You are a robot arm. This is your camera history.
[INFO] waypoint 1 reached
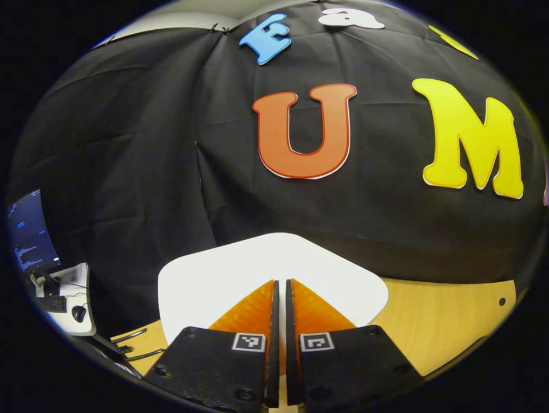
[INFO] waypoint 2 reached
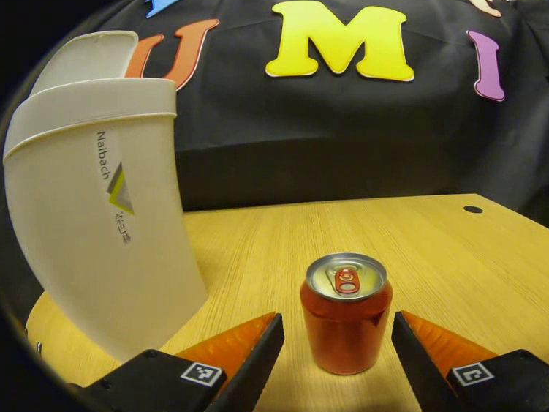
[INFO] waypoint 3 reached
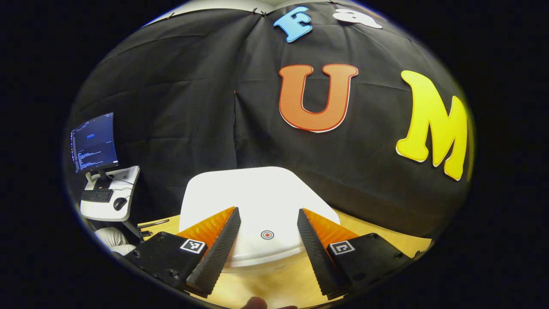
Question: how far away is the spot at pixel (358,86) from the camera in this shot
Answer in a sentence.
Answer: The depth is 28.9 cm.

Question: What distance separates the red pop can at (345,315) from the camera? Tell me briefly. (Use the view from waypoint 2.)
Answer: Roughly 11.3 cm.

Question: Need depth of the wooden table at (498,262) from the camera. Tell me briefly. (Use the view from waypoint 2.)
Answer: Around 21.4 cm.

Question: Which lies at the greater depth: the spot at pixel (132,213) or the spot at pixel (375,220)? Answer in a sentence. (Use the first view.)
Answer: The spot at pixel (132,213) is the farther one.

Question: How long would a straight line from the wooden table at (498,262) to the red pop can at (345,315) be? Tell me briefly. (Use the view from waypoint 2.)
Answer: About 30.2 cm, straight-line.

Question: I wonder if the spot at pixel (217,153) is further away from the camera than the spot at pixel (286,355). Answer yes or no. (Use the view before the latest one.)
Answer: Yes

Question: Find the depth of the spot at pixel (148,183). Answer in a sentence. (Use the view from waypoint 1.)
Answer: I'd say 54.4 cm.

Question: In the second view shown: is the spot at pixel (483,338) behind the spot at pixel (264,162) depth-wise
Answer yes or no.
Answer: No

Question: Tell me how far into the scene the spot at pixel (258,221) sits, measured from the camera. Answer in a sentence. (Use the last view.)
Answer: It's roughly 14.2 cm from the lens.

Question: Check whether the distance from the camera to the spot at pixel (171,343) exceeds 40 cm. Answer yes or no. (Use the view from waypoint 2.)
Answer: No

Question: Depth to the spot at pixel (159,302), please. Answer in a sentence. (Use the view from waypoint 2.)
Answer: I'd estimate 20.7 cm.

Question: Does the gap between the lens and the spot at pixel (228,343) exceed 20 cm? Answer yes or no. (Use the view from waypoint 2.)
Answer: No

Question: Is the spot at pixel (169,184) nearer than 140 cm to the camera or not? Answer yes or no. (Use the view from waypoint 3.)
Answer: Yes

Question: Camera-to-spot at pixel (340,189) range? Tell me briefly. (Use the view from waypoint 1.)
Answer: Roughly 40.2 cm.

